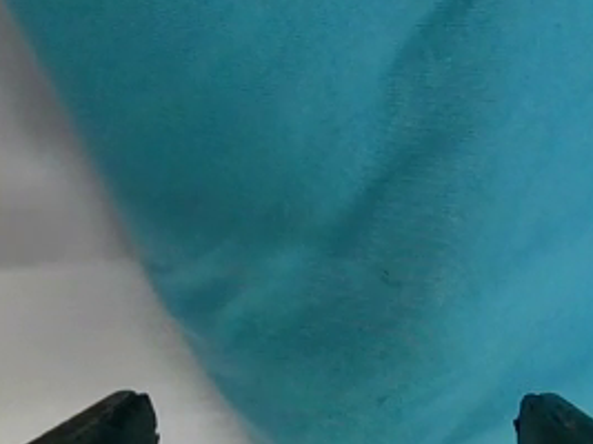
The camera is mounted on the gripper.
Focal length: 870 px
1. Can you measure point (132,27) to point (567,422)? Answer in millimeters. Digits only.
86
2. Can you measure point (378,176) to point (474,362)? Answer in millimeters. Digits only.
49
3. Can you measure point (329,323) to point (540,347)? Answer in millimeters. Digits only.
49
